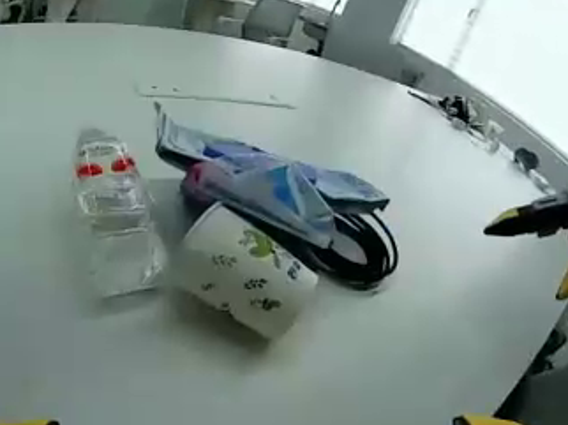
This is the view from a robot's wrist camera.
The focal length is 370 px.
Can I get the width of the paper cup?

about 2.1 inches

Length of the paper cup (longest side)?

about 3.2 inches

